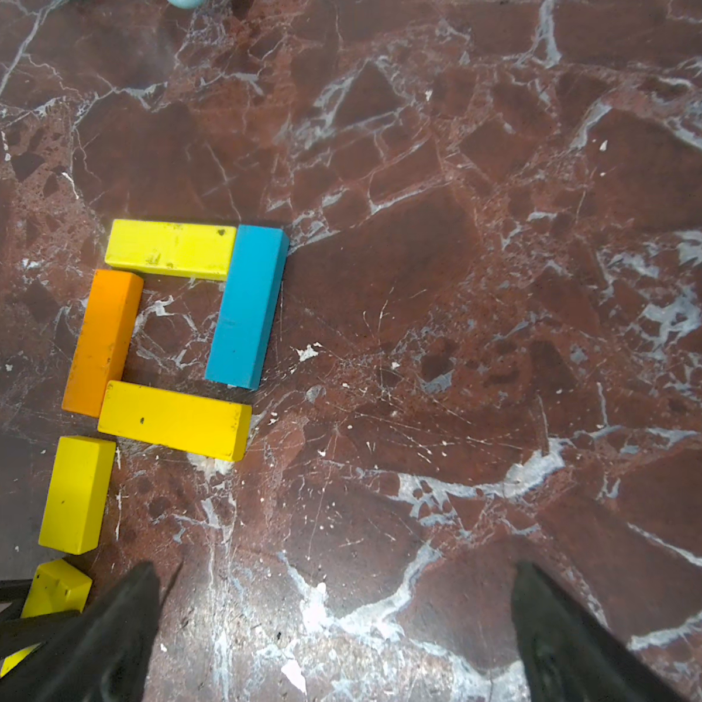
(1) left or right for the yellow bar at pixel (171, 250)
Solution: Left
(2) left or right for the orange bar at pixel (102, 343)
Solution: Left
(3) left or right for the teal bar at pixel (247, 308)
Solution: Left
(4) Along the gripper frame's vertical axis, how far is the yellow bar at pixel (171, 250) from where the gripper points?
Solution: Up: 30 millimeters
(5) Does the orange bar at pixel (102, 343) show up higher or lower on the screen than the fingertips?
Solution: Higher
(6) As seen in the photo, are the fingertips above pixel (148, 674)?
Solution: Yes
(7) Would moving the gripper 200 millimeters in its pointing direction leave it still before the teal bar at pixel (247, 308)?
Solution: No
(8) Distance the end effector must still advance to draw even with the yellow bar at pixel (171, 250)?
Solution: 187 millimeters
